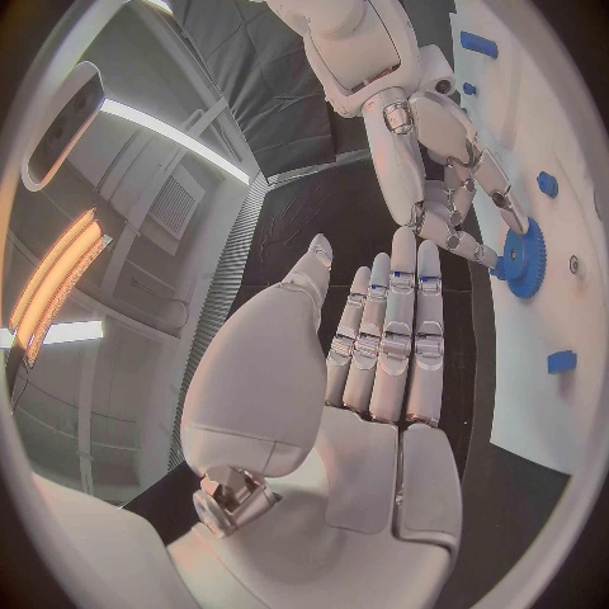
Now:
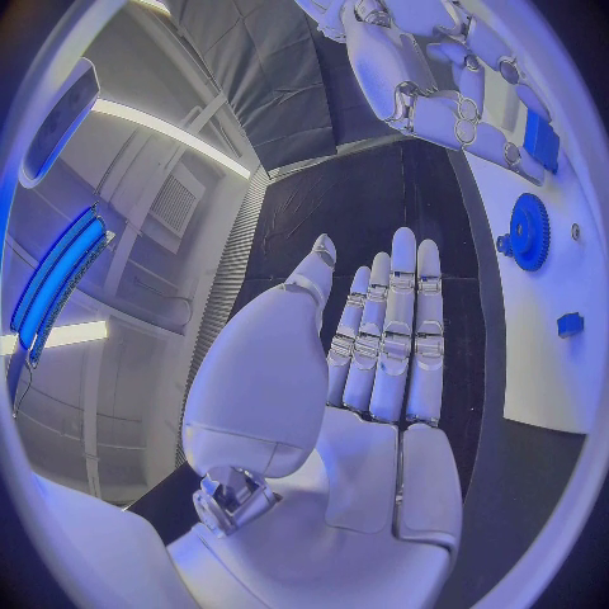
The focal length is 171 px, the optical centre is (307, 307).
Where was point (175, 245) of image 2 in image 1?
[174, 247]
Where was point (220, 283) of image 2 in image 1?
[217, 287]
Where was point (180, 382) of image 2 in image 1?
[175, 385]
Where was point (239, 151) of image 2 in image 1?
[239, 156]
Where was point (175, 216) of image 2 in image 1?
[174, 218]
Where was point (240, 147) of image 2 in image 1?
[240, 152]
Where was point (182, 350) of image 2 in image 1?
[177, 353]
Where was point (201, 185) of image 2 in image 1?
[200, 188]
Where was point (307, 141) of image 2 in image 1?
[307, 149]
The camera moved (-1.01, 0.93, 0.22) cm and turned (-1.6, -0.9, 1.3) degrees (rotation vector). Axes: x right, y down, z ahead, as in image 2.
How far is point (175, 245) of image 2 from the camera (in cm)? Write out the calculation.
In image 1: (174, 247)
Lens distortion: too large to triangulate
Depth ≈ 157.4 cm
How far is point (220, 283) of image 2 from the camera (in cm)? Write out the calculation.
In image 1: (217, 287)
Lens distortion: too large to triangulate
Depth ≈ 134.6 cm
